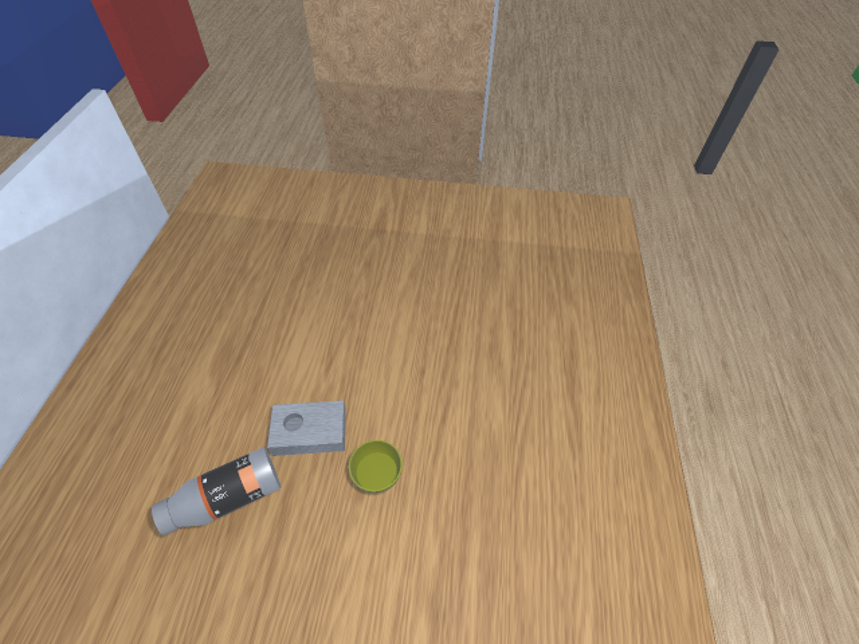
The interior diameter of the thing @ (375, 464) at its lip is 50 millimeters.
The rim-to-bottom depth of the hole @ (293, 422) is 10 millimeters.
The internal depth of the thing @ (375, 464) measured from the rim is 17 millimeters.
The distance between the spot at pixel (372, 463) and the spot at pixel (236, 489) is 130 millimeters.
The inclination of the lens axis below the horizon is 52 deg.
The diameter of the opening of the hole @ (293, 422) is 21 millimeters.
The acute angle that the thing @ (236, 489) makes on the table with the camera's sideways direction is 28 deg.
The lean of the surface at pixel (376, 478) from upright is 90 deg.
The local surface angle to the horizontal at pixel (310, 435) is 0 deg.
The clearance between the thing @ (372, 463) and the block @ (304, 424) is 16 millimeters.
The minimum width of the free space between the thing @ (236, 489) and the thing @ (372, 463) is 67 millimeters.
